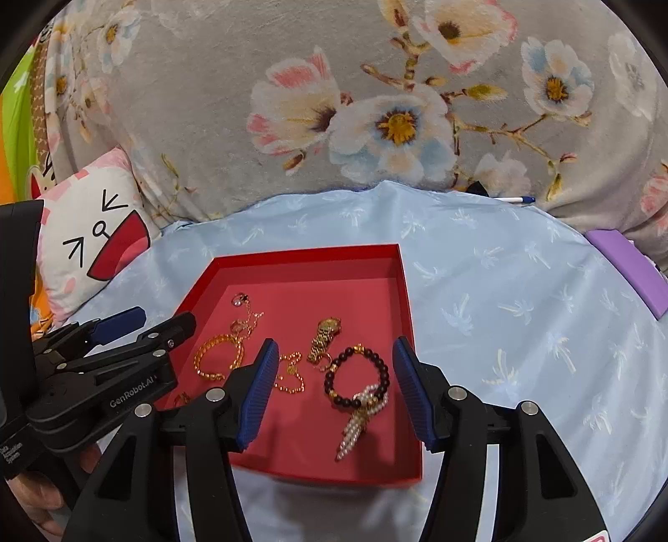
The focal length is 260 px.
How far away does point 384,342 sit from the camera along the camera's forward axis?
0.243 metres

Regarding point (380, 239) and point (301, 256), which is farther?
point (380, 239)

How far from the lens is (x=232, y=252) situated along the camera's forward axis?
0.402 meters

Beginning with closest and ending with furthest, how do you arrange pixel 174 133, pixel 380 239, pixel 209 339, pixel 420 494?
pixel 420 494 < pixel 209 339 < pixel 380 239 < pixel 174 133

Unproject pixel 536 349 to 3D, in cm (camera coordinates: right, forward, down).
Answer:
(20.2, 19.6, 7.0)

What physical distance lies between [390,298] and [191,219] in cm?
53.4

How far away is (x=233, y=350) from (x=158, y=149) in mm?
486

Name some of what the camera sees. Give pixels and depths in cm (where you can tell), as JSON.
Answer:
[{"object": "cartoon-face pillow", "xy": [96, 233]}, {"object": "red tray", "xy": [301, 254], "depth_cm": 30.6}, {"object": "dark bead bracelet", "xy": [357, 377]}, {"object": "purple box", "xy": [631, 266]}, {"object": "gold twisted bangle", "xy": [217, 355]}, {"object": "gold watch", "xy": [325, 338], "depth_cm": 24.6}]

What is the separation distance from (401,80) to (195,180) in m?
0.455

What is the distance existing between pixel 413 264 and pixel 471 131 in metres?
0.266

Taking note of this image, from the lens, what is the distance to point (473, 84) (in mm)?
274

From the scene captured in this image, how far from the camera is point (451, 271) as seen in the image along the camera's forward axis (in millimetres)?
301

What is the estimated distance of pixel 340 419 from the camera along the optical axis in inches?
7.40

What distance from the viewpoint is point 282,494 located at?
0.139 meters

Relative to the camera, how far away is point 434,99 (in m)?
0.313

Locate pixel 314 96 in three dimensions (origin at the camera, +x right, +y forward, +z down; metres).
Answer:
(-0.034, 0.341, -0.297)

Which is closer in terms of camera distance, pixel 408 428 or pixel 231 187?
pixel 408 428

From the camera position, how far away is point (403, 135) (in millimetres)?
375
